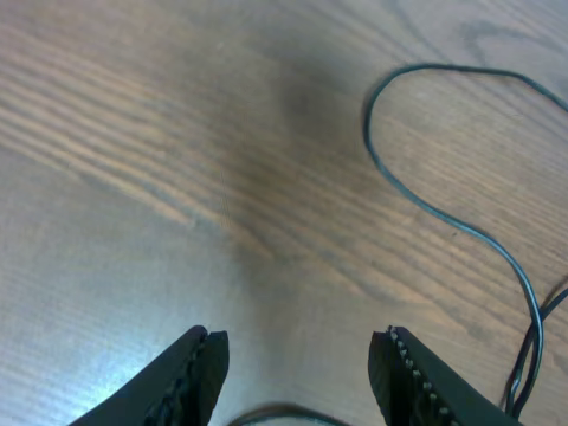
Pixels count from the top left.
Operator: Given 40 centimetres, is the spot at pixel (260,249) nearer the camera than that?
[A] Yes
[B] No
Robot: [A]
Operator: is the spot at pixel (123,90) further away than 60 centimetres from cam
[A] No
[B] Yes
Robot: [A]
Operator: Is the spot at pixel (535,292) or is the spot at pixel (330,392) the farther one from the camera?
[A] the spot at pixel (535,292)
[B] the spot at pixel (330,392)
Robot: [A]
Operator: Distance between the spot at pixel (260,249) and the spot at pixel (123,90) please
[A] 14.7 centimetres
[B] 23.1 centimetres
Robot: [A]
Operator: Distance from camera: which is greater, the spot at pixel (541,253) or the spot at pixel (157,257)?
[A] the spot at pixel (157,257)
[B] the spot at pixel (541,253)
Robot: [B]
